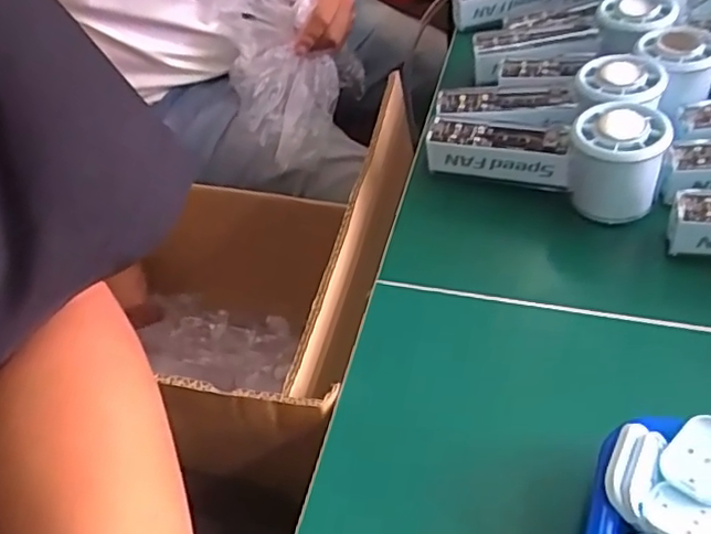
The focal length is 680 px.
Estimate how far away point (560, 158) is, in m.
0.424
